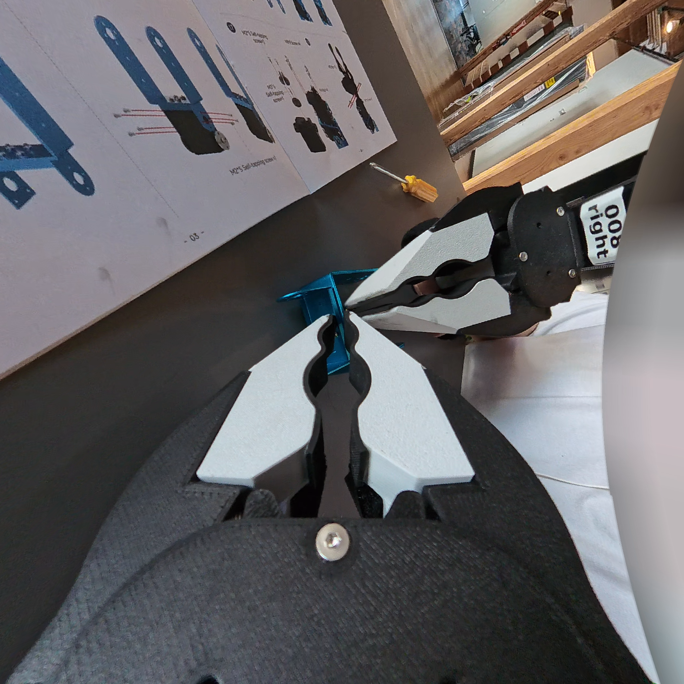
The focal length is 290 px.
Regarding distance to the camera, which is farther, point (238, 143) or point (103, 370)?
point (238, 143)

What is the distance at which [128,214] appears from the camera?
10.5 cm

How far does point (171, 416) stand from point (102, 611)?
0.070 meters

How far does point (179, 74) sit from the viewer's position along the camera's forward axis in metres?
0.125

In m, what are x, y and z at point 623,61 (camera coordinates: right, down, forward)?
(4.306, -4.290, 4.388)

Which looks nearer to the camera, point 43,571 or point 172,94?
point 43,571

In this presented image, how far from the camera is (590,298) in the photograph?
291 millimetres

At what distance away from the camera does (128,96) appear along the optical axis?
0.109 metres

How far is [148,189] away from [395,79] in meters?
0.411

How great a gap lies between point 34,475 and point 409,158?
415mm

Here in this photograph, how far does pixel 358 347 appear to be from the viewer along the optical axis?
0.349 feet

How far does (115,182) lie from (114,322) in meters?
0.051

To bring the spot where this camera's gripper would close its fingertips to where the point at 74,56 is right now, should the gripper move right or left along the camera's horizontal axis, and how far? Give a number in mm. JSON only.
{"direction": "left", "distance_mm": 92}

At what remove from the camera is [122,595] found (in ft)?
0.146

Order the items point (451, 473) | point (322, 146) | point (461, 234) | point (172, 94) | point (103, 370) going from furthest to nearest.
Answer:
point (322, 146)
point (461, 234)
point (172, 94)
point (103, 370)
point (451, 473)

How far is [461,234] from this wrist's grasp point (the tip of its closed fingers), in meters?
0.086

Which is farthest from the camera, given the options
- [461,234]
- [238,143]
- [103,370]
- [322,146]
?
[322,146]

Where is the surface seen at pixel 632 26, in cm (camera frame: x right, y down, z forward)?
(438.9, -477.7, 434.1)

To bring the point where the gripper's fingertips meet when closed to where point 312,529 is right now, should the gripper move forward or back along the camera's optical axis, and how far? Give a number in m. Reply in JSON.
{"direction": "back", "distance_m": 0.101}

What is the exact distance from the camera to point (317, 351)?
0.104 metres

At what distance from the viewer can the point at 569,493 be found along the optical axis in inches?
8.16

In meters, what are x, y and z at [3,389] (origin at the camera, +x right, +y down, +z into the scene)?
(-0.092, 0.013, 0.078)

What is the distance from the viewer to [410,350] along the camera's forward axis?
9.99 inches

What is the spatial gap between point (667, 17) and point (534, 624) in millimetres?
7088

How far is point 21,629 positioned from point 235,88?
0.219m

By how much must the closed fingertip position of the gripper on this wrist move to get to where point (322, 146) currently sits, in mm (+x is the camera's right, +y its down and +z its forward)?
(-14, -132, 61)

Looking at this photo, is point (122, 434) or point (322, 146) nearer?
point (122, 434)
